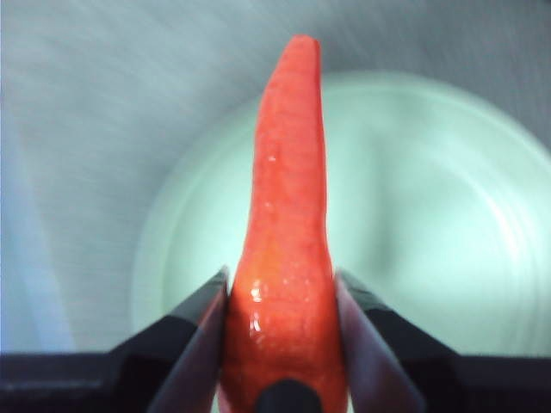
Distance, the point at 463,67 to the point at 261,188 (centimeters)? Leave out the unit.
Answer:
17.7
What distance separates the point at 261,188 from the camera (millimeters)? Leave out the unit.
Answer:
126
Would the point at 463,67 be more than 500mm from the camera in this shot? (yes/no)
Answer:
No.
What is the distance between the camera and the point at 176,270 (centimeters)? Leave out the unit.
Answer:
21.7
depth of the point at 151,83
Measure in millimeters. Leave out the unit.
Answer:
274
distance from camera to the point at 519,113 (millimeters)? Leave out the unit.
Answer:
217
